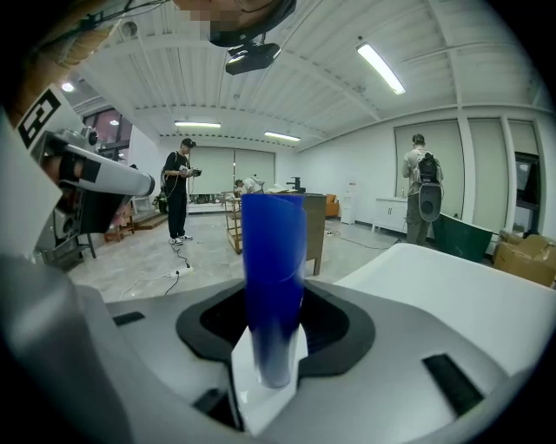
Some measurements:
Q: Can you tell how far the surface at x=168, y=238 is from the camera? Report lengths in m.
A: Approximately 1.92 m.
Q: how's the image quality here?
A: Fisheye, slightly soft, dark corners
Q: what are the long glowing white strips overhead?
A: They are ceiling lights.
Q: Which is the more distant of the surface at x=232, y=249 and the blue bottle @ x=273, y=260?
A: The surface at x=232, y=249.
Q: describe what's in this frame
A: A fisheye view from a gripper shows a blue cylindrical object up close, with people standing around a bright white room with a pale floor behind it.
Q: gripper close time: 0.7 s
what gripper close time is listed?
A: The gripper close time is 0.7 s.
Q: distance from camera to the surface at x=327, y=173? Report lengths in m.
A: Approximately 4.07 m.
